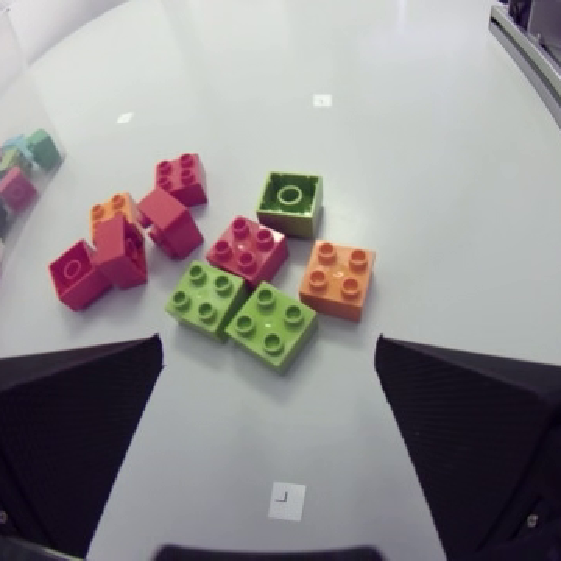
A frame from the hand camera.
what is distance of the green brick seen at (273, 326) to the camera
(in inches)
6.3 inches
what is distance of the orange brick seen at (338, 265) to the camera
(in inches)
6.7 inches
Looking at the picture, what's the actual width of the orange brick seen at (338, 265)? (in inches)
1.2 inches
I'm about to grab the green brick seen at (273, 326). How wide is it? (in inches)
1.3 inches
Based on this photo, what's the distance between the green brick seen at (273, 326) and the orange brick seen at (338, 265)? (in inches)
1.7 inches
